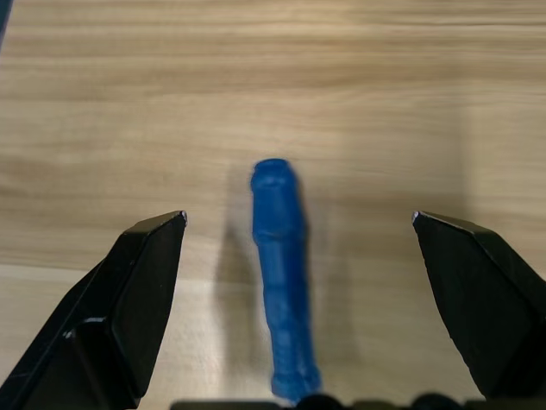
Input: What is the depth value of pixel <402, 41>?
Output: 156 mm.
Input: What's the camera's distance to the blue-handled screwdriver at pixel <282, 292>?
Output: 128 mm.
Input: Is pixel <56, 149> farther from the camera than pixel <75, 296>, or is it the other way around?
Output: Pixel <56, 149>.
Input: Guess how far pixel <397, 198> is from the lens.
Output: 137 mm.
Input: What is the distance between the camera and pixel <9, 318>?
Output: 144 mm.
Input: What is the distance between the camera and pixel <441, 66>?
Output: 151 mm.
